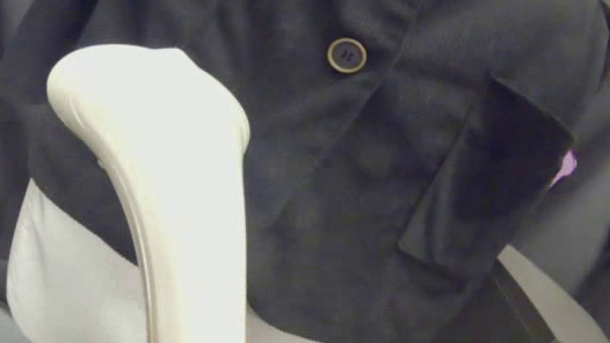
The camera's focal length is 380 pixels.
what's the real distance the garment steamer located at (171,252) to the dark button-up jacket located at (333,136)
Report lengths in m.
0.140
Estimate how far from the lens the dark button-up jacket located at (333,136) is. Report lengths in m.
0.228
Depth check: is the garment steamer located at (171,252) in front of the white garment located at (78,298) from the camera's point of view? True or false?
true
Find the depth of pixel (62,250). Report lengths in m.
0.239
What's the camera's distance to pixel (379,6) in m?
0.218
How far is it from pixel (230,43) over to the white garment located at (78,298) in m?
0.249
I want to know how far pixel (230,43) is from the camera. Report lengths in m.
0.218
How far away does pixel (438,116) sit from the point where this was shot in m?
0.242
